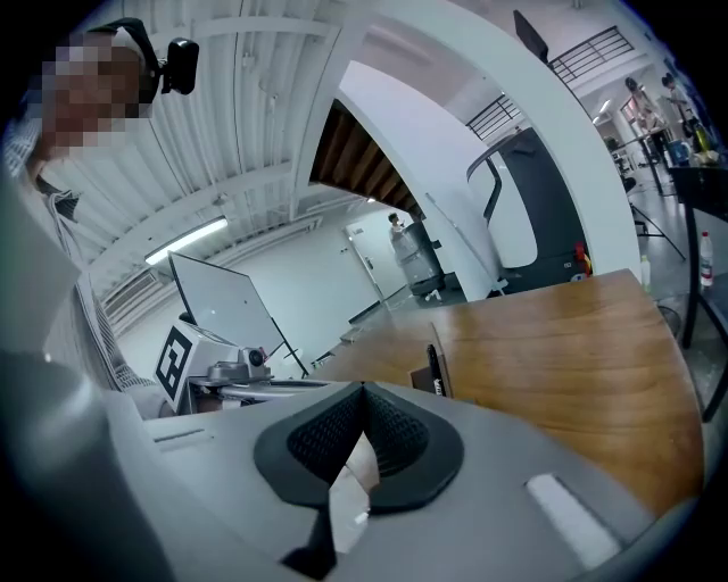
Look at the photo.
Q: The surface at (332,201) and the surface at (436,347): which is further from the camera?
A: the surface at (332,201)
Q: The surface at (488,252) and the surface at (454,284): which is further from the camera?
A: the surface at (454,284)
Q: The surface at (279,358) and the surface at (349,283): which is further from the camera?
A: the surface at (349,283)
